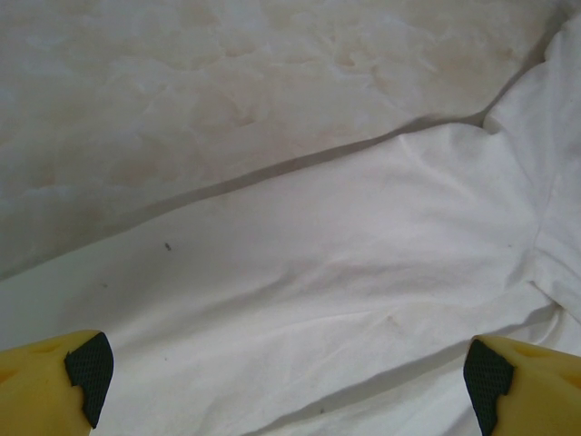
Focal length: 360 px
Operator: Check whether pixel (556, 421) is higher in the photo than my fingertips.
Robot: no
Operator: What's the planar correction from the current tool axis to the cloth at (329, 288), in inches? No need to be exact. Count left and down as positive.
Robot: [-1, 2]
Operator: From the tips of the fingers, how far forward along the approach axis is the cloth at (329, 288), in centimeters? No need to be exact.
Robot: 10
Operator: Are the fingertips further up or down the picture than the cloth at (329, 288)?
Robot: down
